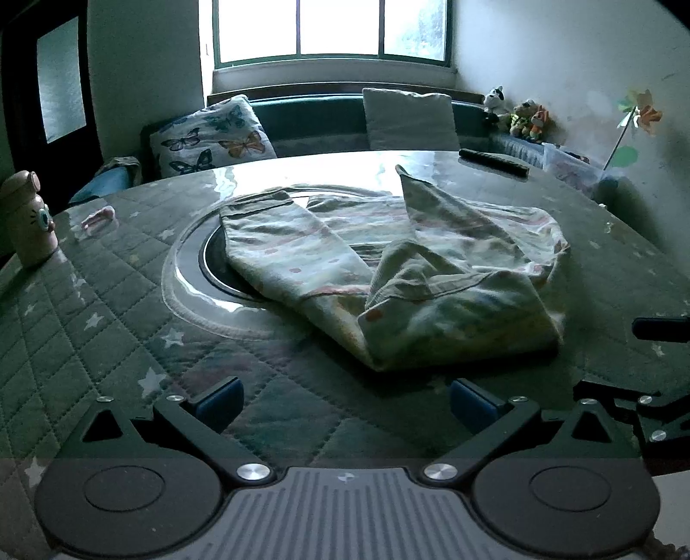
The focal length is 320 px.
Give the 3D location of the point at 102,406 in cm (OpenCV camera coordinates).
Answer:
(-7.5, 3.2, 7.3)

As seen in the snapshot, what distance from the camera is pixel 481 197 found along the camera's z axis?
0.46m

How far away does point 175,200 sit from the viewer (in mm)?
452

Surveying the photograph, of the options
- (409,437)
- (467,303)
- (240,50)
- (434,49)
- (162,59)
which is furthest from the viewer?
(434,49)

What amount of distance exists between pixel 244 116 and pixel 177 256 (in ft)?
5.01

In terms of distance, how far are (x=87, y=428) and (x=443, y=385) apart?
0.19m

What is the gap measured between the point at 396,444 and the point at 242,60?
2879 millimetres

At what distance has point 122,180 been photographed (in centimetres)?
123.1

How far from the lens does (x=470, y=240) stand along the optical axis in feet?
1.08

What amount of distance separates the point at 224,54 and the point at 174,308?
9.029 feet

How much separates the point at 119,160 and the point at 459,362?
1.90m

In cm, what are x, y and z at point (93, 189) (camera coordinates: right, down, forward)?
(-114.9, -50.9, 104.0)

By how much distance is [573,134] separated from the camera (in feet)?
4.53

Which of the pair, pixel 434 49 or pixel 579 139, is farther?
pixel 434 49

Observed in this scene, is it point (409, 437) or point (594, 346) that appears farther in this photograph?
point (594, 346)

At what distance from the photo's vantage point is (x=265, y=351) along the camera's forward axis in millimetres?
220

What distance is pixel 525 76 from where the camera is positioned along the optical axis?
5.140 feet

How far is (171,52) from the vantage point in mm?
1268

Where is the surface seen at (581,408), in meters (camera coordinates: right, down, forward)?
(0.072, 0.033, 0.076)

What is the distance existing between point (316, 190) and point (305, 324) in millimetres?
288

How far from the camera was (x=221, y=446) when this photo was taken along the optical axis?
0.230 ft

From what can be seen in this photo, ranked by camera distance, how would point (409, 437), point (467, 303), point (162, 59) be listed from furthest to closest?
point (162, 59)
point (467, 303)
point (409, 437)

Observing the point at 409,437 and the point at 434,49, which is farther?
the point at 434,49
